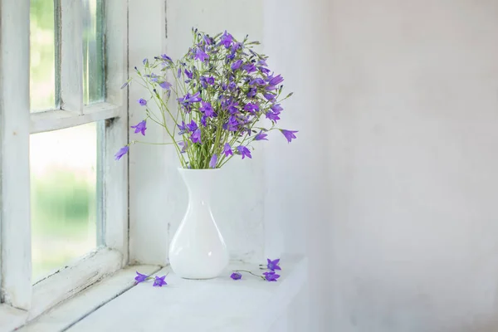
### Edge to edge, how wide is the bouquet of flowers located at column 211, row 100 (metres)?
It's about 0.222 metres across.

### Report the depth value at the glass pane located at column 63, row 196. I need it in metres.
1.344 metres.

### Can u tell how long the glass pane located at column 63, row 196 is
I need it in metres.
Estimated 0.210 metres.

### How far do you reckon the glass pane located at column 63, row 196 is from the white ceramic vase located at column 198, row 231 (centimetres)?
~20.5 centimetres

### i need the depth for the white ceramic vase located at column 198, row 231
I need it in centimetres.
Around 137.3 centimetres.

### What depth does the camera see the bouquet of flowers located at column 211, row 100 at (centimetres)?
Depth: 137.5 centimetres.

